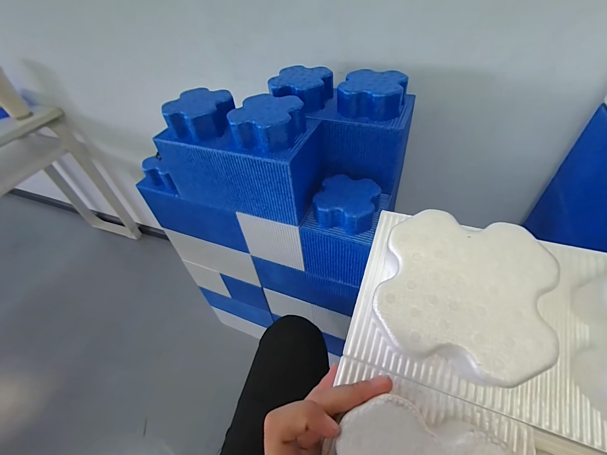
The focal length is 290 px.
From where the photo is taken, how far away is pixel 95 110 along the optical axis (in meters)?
1.346

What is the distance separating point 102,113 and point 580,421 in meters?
1.789

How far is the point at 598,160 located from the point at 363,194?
0.375 metres

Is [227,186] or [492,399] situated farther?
[227,186]

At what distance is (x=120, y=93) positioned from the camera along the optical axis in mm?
1431

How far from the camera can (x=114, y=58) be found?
141.8 centimetres

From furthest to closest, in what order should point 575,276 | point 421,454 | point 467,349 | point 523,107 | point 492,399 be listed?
point 523,107
point 575,276
point 492,399
point 467,349
point 421,454

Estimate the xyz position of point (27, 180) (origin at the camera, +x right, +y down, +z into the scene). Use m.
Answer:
(-1.238, -0.209, 1.301)

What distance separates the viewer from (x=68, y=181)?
150.3 centimetres

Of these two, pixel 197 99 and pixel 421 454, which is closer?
pixel 421 454

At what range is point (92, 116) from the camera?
4.345 feet

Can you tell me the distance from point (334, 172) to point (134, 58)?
1.469m

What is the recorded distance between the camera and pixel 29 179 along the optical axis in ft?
4.321

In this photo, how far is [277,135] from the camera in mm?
476

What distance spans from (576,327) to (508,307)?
0.081 metres

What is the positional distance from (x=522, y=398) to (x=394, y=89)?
472mm

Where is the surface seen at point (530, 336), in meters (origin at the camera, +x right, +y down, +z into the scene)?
(0.149, 0.072, 0.191)

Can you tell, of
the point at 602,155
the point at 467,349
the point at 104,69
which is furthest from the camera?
the point at 104,69

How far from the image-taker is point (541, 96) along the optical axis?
0.594m

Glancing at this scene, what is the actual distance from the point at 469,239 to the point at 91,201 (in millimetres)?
1994

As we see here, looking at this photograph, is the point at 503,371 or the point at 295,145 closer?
the point at 503,371

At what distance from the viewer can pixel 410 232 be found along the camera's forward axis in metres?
0.238

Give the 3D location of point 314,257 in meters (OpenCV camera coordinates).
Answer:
(0.024, 0.064, 0.627)
